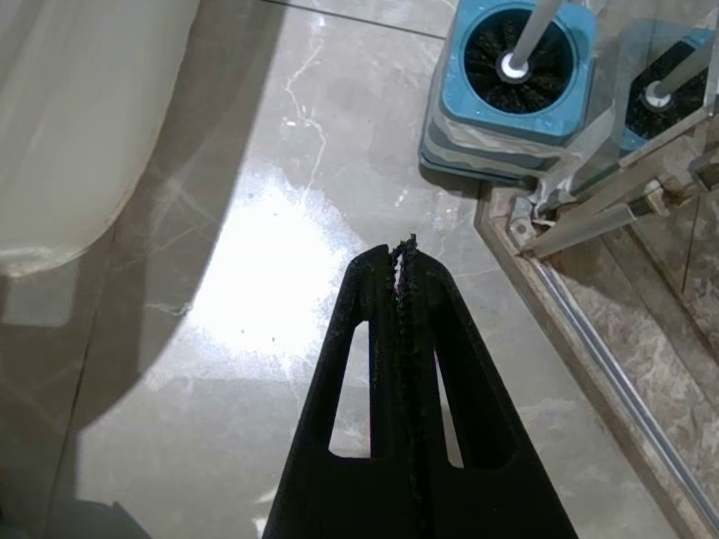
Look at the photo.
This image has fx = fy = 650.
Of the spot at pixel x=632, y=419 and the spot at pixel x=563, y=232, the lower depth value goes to the spot at pixel x=563, y=232.
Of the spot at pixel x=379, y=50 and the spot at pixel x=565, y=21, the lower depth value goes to the spot at pixel x=565, y=21.
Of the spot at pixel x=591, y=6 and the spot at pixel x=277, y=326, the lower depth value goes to the spot at pixel x=591, y=6.
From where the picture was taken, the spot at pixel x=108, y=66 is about four hundred forty-six millimetres away.
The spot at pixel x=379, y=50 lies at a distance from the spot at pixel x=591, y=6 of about one hundred ninety-three millimetres.
